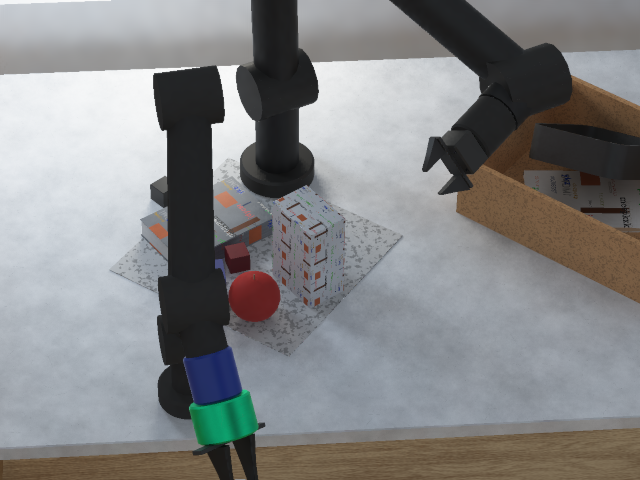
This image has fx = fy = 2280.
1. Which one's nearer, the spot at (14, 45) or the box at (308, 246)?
The box at (308, 246)
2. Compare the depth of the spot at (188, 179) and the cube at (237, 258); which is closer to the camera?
The spot at (188, 179)
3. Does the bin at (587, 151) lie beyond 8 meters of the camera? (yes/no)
No
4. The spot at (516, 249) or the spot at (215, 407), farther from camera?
The spot at (516, 249)
